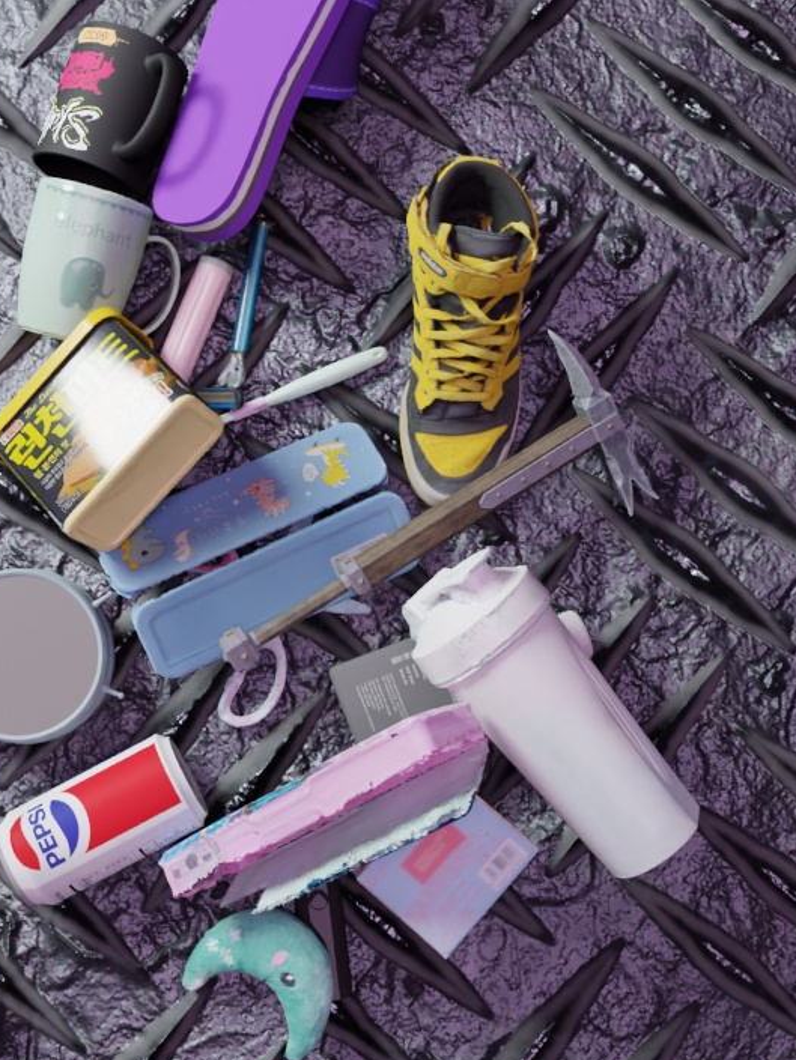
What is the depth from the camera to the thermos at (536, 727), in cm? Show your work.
Edge pixels: (432, 576), (686, 844)
Actual size across the view ~ 23.6 cm
Size in pixels = sqrt((686 - 432)**2 + (844 - 576)**2) = 369 px
Focal length ~ 1380 px
Depth = focal length * actual size / size in pixels = 1380 * 23.6 / 369 = 88.3 cm
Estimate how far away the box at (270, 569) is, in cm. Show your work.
Edge pixels: (131, 615), (385, 470)
Actual size across the view ~ 20.2 cm
Size in pixels = sqrt((385 - 131)**2 + (615 - 470)**2) = 292 px
Depth = focal length * actual size / size in pixels = 1380 * 20.2 / 292 = 95.5 cm
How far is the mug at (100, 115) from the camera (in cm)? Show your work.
Edge pixels: (138, 30), (89, 185)
Actual size across the view ~ 11.3 cm
Size in pixels = sqrt((138 - 89)**2 + (185 - 30)**2) = 163 px
Depth = focal length * actual size / size in pixels = 1380 * 11.3 / 163 = 95.7 cm
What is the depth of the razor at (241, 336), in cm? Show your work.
Edge pixels: (257, 220), (226, 412)
Actual size across the view ~ 14.0 cm
Size in pixels = sqrt((257 - 226)**2 + (412 - 220)**2) = 194 px
Depth = focal length * actual size / size in pixels = 1380 * 14.0 / 194 = 99.6 cm
